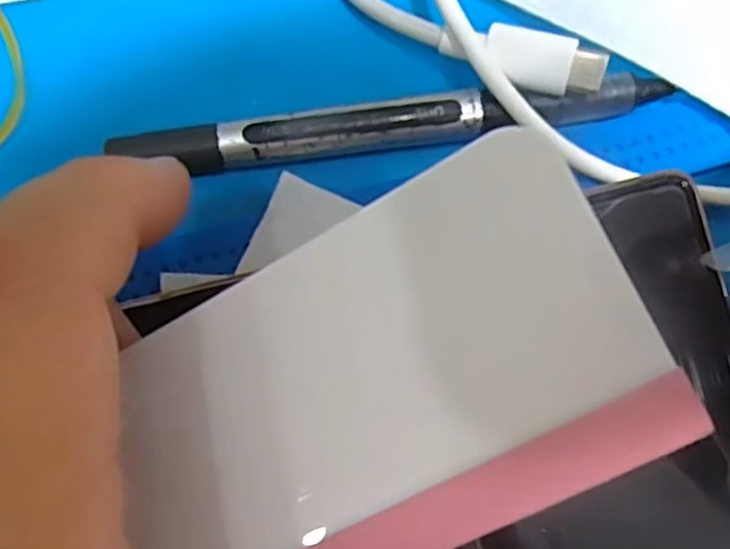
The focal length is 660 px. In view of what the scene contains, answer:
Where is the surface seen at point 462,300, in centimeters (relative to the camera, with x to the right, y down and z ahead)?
(1.4, 0.4, 9.4)

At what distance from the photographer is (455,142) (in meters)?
0.15

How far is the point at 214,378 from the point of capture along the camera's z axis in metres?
0.10

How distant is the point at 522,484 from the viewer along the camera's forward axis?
0.287 ft

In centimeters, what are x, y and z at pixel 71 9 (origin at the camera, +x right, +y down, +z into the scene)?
(-6.4, -5.6, 15.8)

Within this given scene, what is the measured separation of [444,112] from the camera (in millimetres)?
145

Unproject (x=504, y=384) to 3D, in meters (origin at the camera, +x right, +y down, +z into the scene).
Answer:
(0.020, 0.016, 0.091)

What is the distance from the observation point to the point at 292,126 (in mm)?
143

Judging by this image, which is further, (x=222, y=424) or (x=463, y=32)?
(x=463, y=32)

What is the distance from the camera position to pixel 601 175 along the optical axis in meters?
0.14

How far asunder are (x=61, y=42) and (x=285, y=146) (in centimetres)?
5.7

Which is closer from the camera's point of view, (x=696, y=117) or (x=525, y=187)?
(x=525, y=187)

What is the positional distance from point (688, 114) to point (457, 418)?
3.96 inches

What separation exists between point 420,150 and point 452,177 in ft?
0.17

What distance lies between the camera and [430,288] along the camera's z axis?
3.76 inches

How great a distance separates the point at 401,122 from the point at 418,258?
0.182 feet

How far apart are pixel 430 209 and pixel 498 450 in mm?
36

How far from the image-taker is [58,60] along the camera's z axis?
0.513ft

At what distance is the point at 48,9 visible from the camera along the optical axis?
0.16 metres

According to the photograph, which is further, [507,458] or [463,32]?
[463,32]
